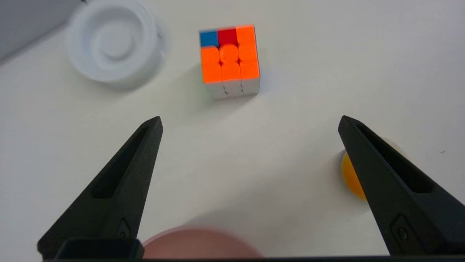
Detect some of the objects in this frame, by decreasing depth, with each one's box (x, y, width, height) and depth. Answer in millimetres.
- white round plastic container: [66, 0, 100, 88]; 277 mm
- yellow round object: [341, 152, 26, 49]; 239 mm
- rubik's cube: [199, 25, 61, 74]; 230 mm
- pink bowl: [143, 226, 119, 33]; 216 mm

